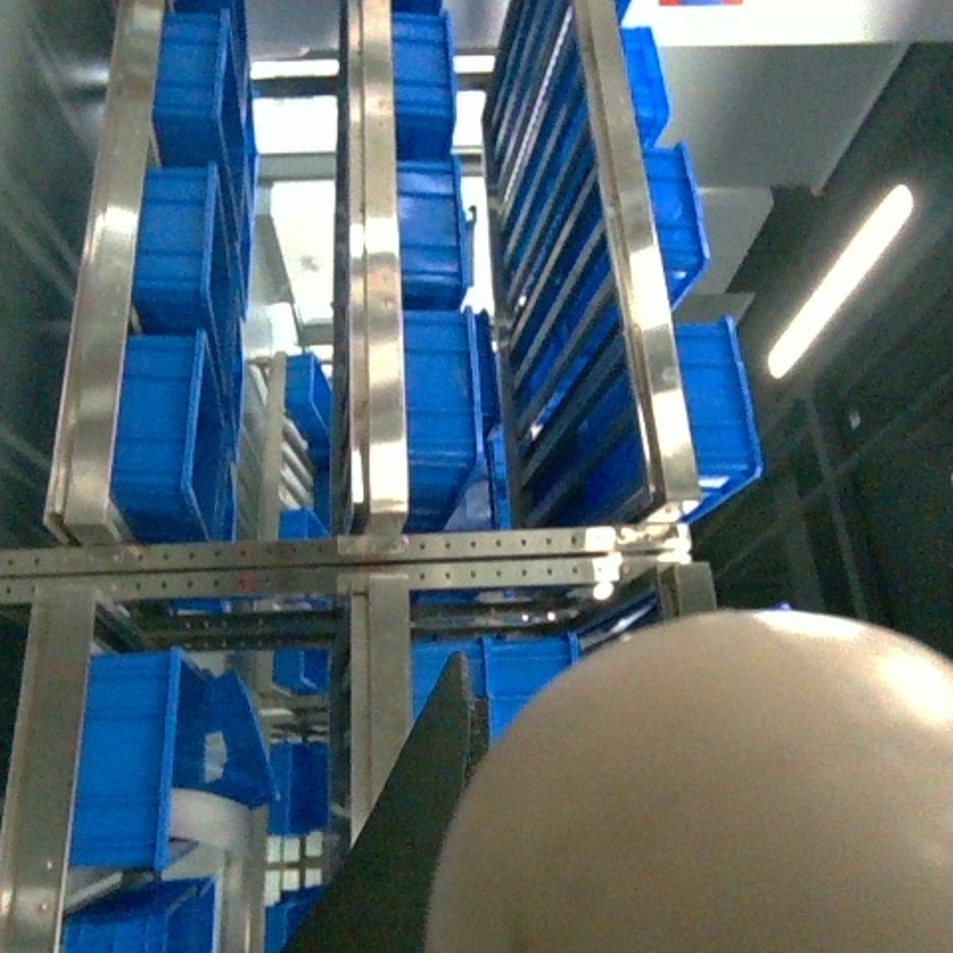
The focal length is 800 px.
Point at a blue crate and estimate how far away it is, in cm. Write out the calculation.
Position in the image: (415, 110)
Endpoints: (396, 86), (456, 85)
Size in the image = √((456 - 396)² + (86 - 85)²) = 60 px
True size ≈ 14.0 cm
Depth = focal length × true size / size in the image = 800 × 14.0 / 60 = 186.7 cm
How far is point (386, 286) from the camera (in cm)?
162.2
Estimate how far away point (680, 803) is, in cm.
6.3
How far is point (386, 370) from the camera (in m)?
1.55
